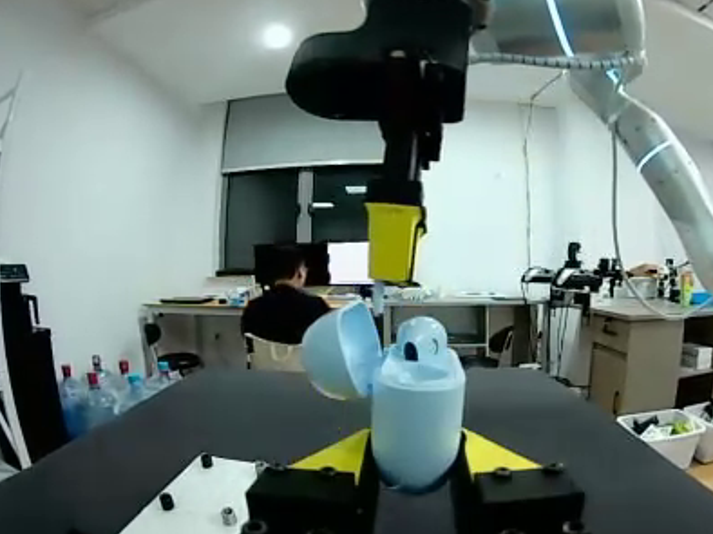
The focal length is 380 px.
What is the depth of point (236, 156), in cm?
296.2
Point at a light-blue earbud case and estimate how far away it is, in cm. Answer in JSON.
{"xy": [418, 411], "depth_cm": 9.4}
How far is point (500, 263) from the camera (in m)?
2.904
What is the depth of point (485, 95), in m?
2.856
